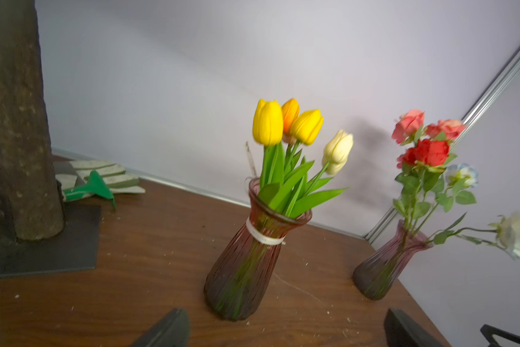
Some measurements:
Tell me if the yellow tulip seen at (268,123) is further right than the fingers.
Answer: Nope
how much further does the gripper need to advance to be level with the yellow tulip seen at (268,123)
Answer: 0.161 m
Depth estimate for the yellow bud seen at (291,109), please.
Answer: 0.274 m
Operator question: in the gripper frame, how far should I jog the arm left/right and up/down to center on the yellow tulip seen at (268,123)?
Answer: Left by 0.016 m and up by 0.054 m
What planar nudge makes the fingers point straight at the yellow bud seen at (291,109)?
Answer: Right by 0.009 m and up by 0.061 m
